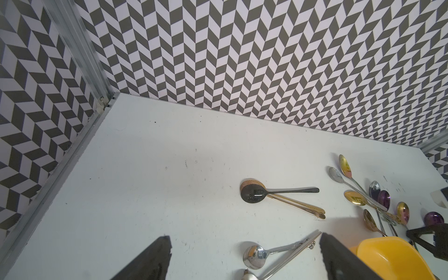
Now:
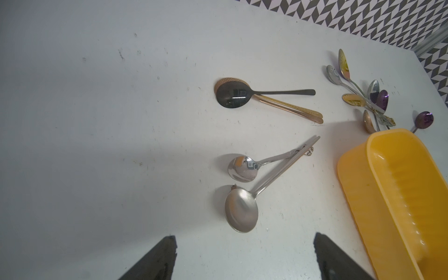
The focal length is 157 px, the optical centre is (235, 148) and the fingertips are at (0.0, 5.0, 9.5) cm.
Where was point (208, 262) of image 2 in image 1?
out of view
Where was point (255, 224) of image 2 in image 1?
out of view
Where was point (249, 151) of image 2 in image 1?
[261, 240]
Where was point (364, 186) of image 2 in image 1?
out of view
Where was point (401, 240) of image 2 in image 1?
out of view
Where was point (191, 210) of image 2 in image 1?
out of view
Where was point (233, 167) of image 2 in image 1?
[246, 258]
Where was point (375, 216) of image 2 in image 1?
out of view
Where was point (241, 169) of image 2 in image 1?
[253, 259]
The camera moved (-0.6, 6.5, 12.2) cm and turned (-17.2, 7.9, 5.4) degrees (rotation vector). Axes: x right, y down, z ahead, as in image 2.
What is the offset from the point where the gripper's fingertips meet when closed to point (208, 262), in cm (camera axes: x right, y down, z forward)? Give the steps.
In image 1: out of view, so can't triangulate
Depth by eye ≈ 17.9 cm
Right of the camera ≈ -3.1 cm
Down from the camera ≈ 12.2 cm
Offset = (right, down, depth) − fingertips = (-3.1, 12.2, 17.9) − (0.0, 5.0, 9.5) = (-3.1, 7.2, 8.4) cm
Is that point where the fingertips would close? no
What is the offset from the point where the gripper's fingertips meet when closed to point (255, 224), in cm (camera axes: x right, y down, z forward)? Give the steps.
In image 1: out of view, so can't triangulate
Depth by eye ≈ 20.0 cm
Right of the camera ≈ 2.5 cm
Down from the camera ≈ 9.0 cm
Offset = (right, down, depth) − fingertips = (2.5, 9.0, 20.0) − (0.0, 5.0, 9.5) = (2.5, 4.0, 10.5) cm
Is that point where the fingertips would close? no
